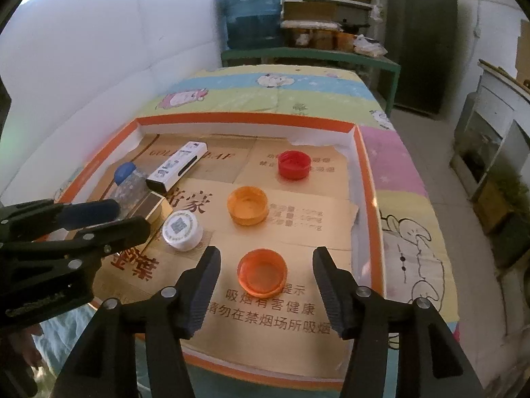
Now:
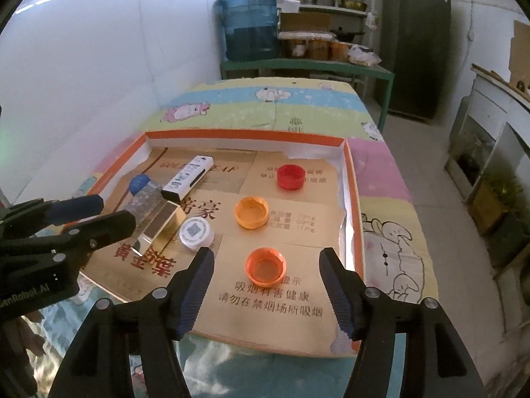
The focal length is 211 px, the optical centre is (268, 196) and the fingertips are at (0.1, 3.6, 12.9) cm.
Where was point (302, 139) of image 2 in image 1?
[307, 123]
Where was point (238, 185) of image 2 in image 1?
[233, 175]
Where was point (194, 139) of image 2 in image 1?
[188, 125]
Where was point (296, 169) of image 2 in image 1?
[301, 157]
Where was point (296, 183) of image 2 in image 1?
[301, 172]
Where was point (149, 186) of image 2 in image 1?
[134, 175]
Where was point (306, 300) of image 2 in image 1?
[310, 313]
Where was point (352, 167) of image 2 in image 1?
[365, 155]
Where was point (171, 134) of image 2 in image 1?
[164, 120]
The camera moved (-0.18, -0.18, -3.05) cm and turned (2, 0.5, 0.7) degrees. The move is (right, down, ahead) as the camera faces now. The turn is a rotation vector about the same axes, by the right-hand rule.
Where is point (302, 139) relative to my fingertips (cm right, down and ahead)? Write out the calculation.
Same point in image 1: (307, 123)
Lens distortion: small
Without the rotation = (307, 123) rotated by (-2, -0.5, -0.7) degrees = (304, 131)
Shift in y = 131 − 139 = -8 px, too small to triangulate
Depth by eye ≈ 24.9 cm
Right of the camera ≈ 4.1 cm
Down from the camera ≈ -7.0 cm
Offset = (right, down, depth) − fingertips = (4.1, -7.0, 24.9) − (0.1, 3.6, 12.9) = (4.0, -10.6, 12.0) cm
Is that point where the fingertips would close? no
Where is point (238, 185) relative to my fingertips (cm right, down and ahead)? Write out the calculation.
Same point in image 1: (233, 175)
Lens distortion: small
Without the rotation = (233, 175) rotated by (-2, -0.5, -0.7) degrees = (231, 183)
Shift in x = 231 − 238 = -7 px, too small to triangulate
Depth by eye ≈ 22.4 cm
Right of the camera = (x − centre x) × depth ÷ focal length = (238 − 268) × 22.4 ÷ 211 = -3.2 cm
Down from the camera = (y − centre y) × depth ÷ focal length = (185 − 196) × 22.4 ÷ 211 = -1.2 cm
Offset = (right, down, depth) − fingertips = (-3.2, -1.2, 22.4) − (0.1, 3.6, 12.9) = (-3.3, -4.8, 9.5) cm
Is that point where the fingertips would close? no
